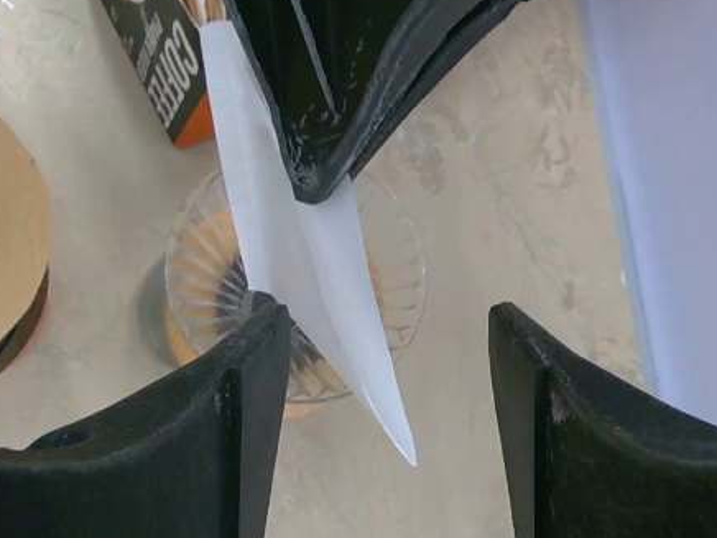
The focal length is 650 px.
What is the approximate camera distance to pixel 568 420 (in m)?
0.083

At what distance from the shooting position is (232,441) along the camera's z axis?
0.098 metres

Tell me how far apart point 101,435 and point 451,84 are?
1.578 ft

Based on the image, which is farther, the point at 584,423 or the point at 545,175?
the point at 545,175

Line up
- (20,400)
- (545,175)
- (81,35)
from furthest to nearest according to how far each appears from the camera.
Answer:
(545,175) > (81,35) > (20,400)

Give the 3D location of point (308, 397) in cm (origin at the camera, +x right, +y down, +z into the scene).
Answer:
(-2.2, 5.8, 29.6)

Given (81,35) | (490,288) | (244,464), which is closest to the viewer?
(244,464)

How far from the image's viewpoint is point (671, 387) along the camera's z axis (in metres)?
0.584

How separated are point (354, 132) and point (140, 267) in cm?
28.3

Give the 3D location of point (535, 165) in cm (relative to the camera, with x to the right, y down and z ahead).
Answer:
(15.2, -8.9, 54.3)

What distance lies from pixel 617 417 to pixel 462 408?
0.423 meters

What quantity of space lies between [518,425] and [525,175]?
0.452 metres

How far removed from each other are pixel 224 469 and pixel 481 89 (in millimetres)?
484

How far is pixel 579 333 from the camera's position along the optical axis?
54.6cm

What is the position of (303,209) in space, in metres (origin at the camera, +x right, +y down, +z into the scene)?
(-0.016, -0.017, 0.190)

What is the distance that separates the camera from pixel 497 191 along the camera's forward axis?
0.525 metres

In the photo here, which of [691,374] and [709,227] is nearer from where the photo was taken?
[709,227]

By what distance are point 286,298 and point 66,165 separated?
25.8 centimetres

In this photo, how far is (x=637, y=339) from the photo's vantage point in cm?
57.3

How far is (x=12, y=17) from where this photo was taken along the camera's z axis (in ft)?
1.284

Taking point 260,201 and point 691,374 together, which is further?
point 691,374

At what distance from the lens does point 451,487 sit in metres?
0.482

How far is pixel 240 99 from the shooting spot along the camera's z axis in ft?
0.642
